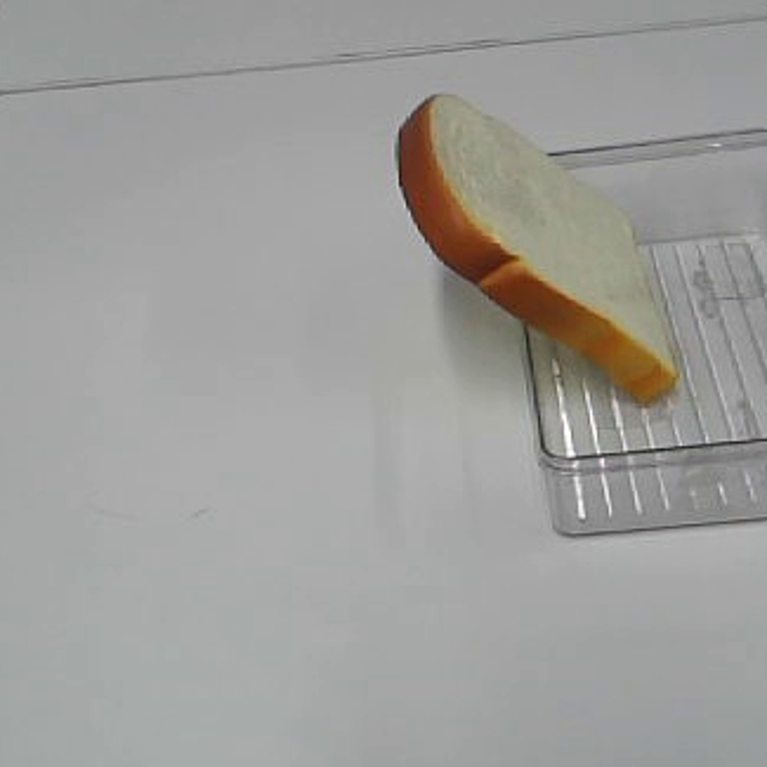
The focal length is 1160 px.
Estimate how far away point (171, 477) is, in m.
0.485
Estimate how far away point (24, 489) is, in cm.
48.9
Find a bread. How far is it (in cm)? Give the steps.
Pixel: (503, 213)
Edges: (398, 139), (672, 337)
Size in pixels = √((672 − 398)² + (337 − 139)²) = 338 px
Physical size ≈ 14.1 cm
Depth = focal length × physical size ÷ size in pixels = 1160 × 14.1 ÷ 338 = 48.4 cm
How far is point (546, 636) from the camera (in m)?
0.419
